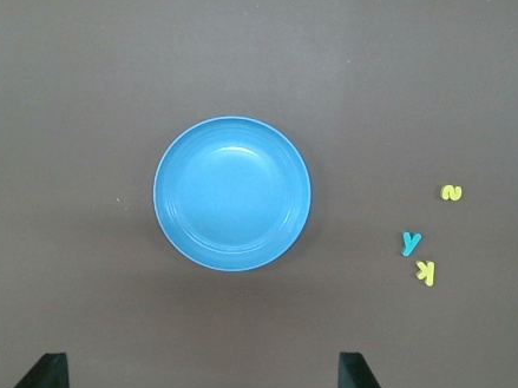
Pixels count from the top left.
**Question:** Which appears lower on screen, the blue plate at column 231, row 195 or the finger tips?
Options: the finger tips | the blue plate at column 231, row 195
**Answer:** the finger tips

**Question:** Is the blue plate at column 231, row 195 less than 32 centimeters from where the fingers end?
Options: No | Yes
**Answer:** No

